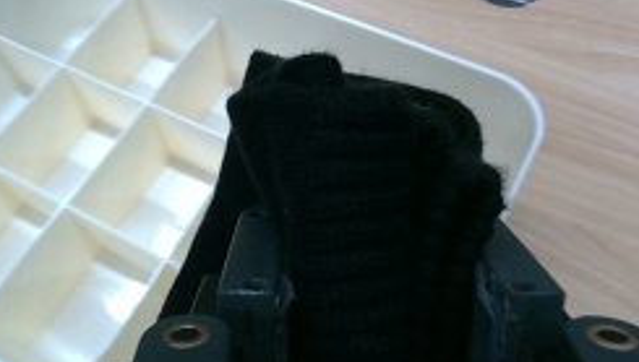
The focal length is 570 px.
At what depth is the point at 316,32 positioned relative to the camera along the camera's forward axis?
0.905 ft

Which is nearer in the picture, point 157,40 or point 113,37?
point 113,37

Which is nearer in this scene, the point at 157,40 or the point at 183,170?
the point at 183,170

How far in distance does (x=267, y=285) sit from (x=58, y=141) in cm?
27.8

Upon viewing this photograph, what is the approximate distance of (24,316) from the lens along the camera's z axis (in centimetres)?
25.4

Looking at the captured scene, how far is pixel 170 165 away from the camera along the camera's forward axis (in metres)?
0.314

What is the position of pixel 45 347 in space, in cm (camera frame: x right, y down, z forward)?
(-13.2, 8.1, 26.6)

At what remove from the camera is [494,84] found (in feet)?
0.797

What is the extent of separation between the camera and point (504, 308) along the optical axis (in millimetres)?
73

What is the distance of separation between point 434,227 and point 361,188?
1.2cm

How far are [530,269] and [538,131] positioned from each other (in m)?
0.161

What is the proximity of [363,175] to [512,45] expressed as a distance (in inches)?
12.05

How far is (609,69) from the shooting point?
339mm

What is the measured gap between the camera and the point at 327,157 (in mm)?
79

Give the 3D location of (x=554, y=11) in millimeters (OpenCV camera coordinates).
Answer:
(149, -107, 364)

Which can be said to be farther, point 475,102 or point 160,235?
point 160,235

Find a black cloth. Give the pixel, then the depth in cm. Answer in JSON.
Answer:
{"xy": [356, 238], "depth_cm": 7.8}

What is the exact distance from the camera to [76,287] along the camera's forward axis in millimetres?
281
